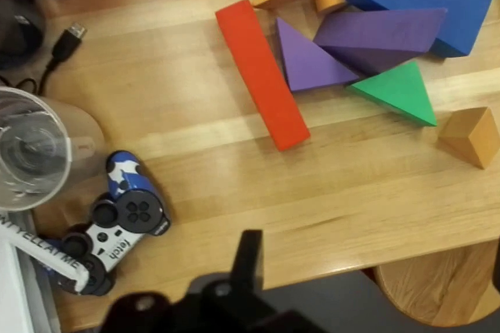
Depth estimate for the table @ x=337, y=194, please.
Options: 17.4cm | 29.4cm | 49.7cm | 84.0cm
49.7cm
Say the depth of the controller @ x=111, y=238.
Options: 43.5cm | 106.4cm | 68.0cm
43.5cm
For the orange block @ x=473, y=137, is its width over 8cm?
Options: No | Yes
No
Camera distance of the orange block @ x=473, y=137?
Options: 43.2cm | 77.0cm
43.2cm
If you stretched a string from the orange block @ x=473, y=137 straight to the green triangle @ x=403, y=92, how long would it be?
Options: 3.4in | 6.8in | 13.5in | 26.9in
3.4in
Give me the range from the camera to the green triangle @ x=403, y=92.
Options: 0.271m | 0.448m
0.448m
